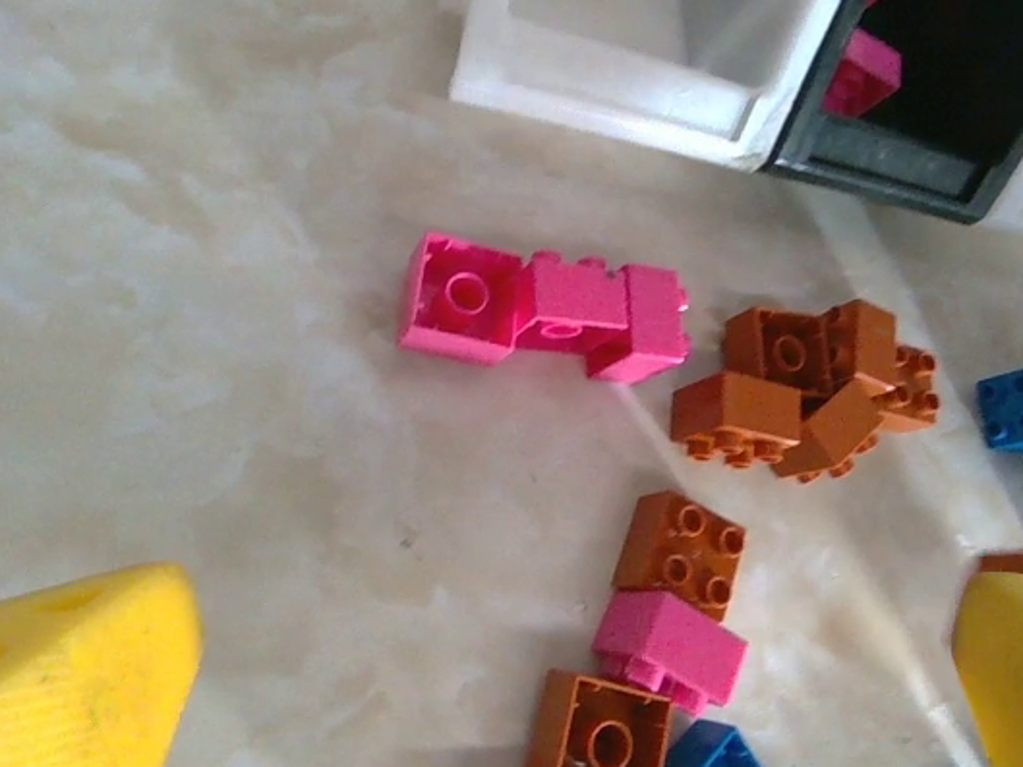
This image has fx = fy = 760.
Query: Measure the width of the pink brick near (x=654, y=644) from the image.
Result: about 25 millimeters
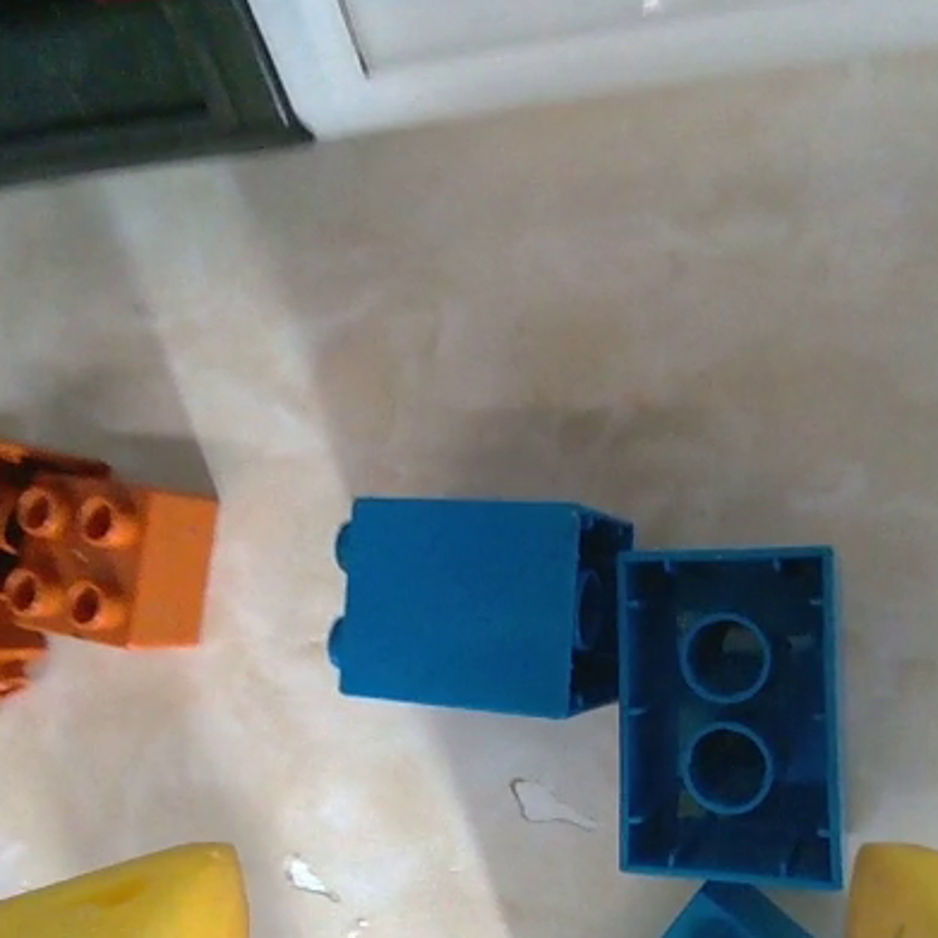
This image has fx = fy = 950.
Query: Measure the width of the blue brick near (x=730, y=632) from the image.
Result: about 31 millimeters
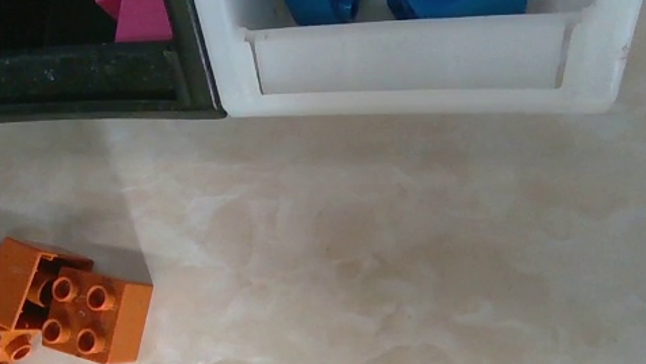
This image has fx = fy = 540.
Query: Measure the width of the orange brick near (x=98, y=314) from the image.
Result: about 35 millimeters
